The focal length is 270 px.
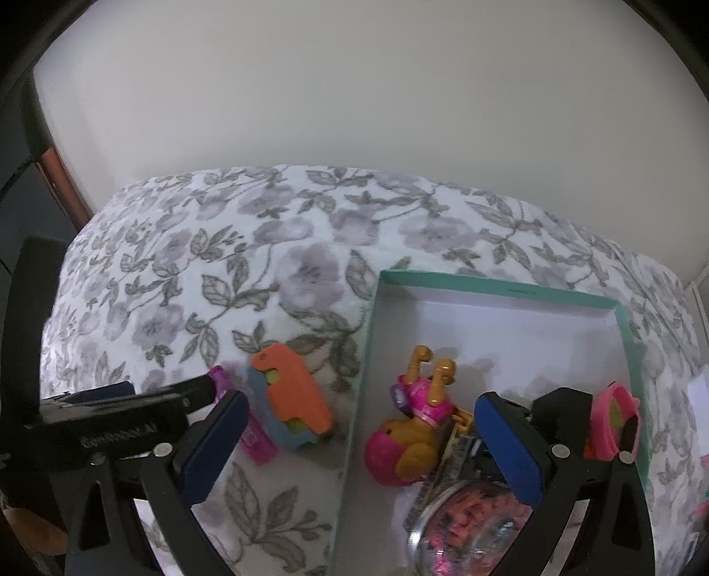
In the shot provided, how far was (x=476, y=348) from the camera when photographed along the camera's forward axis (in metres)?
0.184

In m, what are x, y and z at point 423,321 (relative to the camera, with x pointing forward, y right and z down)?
(0.200, 0.048, 0.007)

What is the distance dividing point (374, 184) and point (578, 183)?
0.897 feet

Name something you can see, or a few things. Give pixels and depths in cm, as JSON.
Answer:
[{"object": "shallow teal-rimmed cardboard box", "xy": [496, 286], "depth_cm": 18.7}, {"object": "orange-and-blue plastic toy block", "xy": [294, 394], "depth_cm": 15.9}, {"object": "floral blanket", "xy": [265, 231], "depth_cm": 27.5}]

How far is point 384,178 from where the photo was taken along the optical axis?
12.19 inches

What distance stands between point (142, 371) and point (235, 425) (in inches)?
7.29

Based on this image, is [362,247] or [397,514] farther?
[362,247]

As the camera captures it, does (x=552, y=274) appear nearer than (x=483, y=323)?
No

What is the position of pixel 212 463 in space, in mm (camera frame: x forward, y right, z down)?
(71, -49, 50)

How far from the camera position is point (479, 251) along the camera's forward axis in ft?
0.781

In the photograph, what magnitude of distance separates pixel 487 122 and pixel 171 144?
0.580m

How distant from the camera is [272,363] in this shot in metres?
0.170

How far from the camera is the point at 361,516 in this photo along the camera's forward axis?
0.131 metres

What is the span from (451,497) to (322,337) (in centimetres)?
14.0

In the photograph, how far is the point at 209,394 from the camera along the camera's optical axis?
0.139 meters

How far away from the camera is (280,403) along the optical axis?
0.514 ft

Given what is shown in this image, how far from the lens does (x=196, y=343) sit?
0.206 m

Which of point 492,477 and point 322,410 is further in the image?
point 322,410
